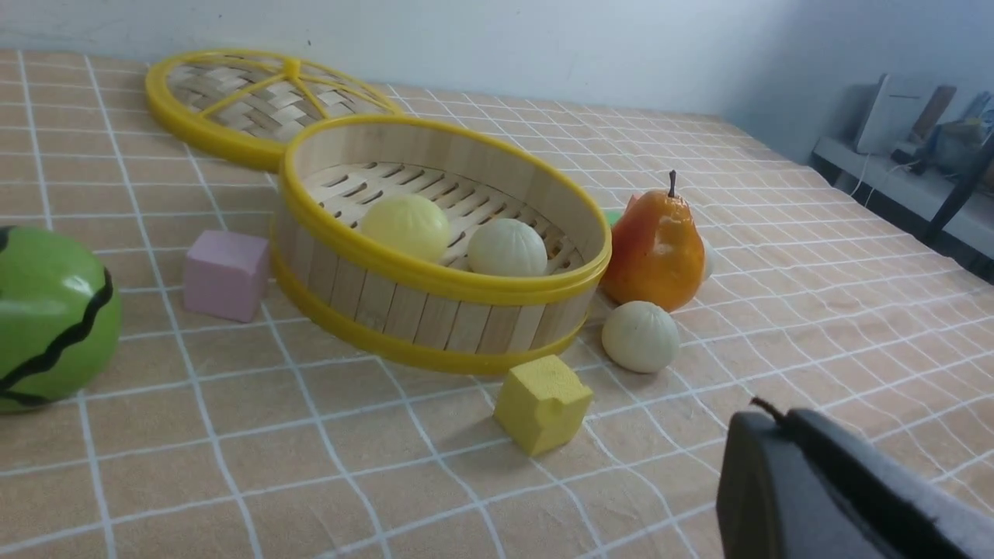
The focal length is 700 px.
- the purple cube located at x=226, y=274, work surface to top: 35 mm
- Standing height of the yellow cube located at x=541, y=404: 33 mm
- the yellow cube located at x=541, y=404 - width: 48 mm
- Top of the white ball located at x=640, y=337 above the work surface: 36 mm
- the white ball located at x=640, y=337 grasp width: 50 mm
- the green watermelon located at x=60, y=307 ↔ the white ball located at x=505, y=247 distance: 237 mm
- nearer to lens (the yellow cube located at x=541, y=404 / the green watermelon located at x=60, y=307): the green watermelon
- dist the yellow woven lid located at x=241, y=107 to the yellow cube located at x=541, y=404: 367 mm
